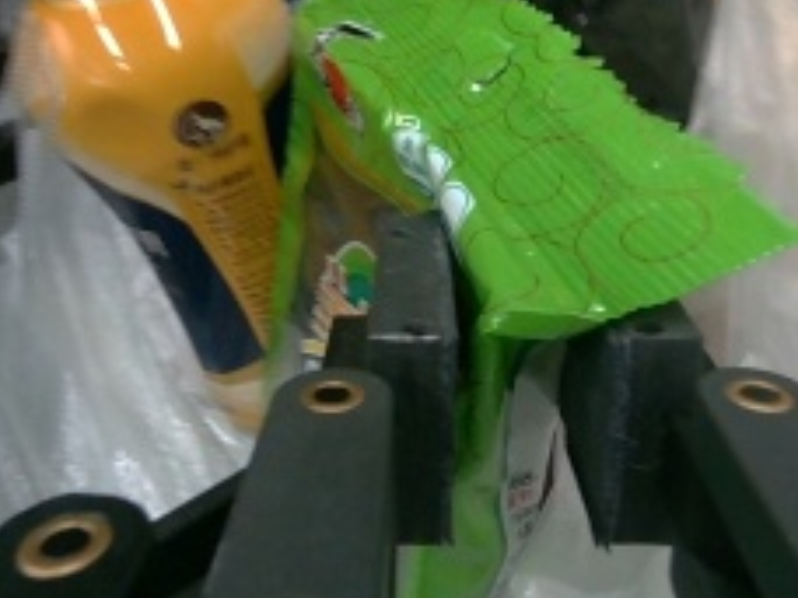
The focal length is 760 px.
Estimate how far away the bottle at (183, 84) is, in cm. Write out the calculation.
Actual size ≈ 5.4 cm
Opposite edges: (71, 159), (290, 14)
Size in the image = √((290 - 71)² + (159 - 14)²) = 263 px
Distance from the camera = focal length × actual size / size in the image = 760 × 5.4 / 263 = 15.6 cm
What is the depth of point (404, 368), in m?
0.076
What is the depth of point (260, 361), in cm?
20.3
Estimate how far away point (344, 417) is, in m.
0.067
